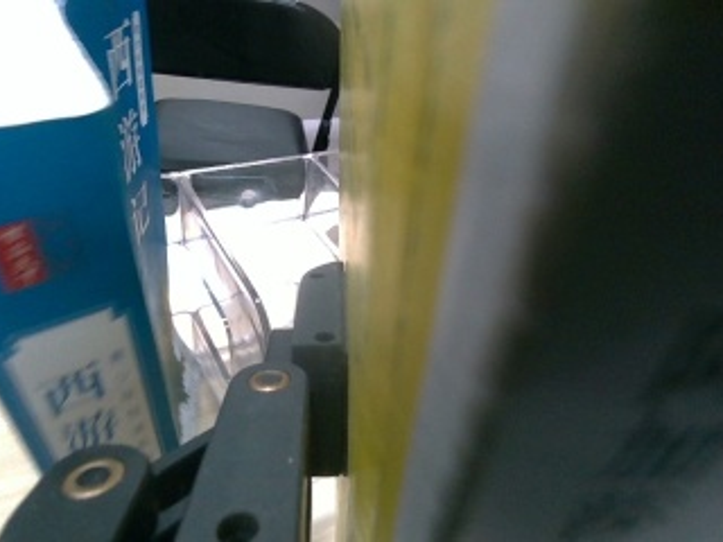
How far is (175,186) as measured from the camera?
26.1 cm

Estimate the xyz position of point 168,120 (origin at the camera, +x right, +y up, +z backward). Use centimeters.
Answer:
(-46.8, 36.3, -115.8)

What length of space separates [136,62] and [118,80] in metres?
0.025

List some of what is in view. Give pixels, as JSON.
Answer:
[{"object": "blue book", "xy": [71, 260]}, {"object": "yellow book", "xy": [398, 272]}]

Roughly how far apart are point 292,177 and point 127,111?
0.127m

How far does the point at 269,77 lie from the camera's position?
101.1 centimetres

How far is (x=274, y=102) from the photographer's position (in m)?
1.361

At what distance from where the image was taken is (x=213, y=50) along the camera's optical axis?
37.85 inches

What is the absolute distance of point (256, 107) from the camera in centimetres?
133.3

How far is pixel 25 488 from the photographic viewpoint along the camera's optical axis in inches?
9.90

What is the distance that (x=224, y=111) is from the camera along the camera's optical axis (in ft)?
4.173

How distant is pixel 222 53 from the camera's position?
968 millimetres

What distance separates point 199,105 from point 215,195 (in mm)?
1121

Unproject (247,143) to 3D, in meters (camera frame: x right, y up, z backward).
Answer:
(-0.273, 0.303, -1.152)
